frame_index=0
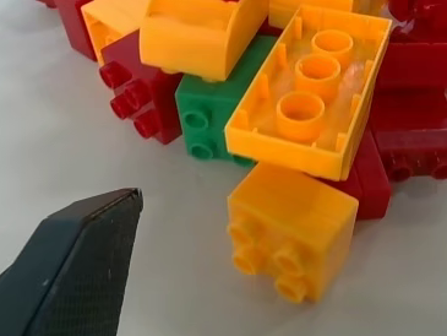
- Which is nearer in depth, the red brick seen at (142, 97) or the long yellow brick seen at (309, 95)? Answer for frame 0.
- It looks like the long yellow brick is nearer.
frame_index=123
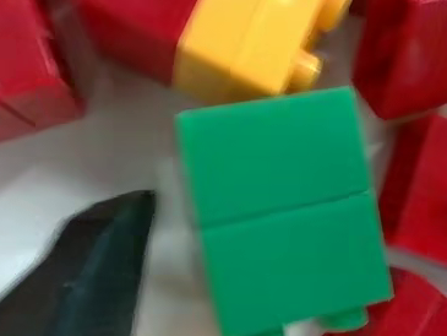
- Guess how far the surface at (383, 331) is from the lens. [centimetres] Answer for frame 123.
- Close to 9.8 cm.
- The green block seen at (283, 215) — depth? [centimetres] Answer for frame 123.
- About 8.5 cm from the camera.
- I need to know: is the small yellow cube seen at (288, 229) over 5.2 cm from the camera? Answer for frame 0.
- yes
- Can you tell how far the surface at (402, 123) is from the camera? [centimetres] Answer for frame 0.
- That's 15.6 cm.
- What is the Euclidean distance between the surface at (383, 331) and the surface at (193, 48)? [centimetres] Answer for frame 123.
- My estimate is 6.8 cm.
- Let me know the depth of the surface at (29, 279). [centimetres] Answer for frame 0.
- About 6.6 cm from the camera.
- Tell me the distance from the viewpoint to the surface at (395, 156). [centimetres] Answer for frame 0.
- It's about 15.0 cm away.
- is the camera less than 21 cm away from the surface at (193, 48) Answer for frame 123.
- yes
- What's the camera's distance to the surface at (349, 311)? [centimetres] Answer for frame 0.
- The surface at (349, 311) sits about 12.6 cm away.
